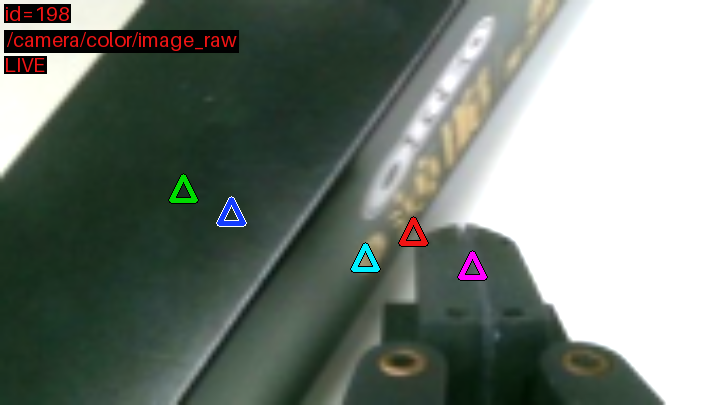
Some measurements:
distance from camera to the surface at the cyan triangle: 0.093 meters
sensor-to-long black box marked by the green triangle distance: 0.087 meters
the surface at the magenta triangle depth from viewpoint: 0.091 meters
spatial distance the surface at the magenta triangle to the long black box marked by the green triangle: 0.047 meters
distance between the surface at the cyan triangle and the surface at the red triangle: 0.034 meters
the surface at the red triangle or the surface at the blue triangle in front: the surface at the blue triangle
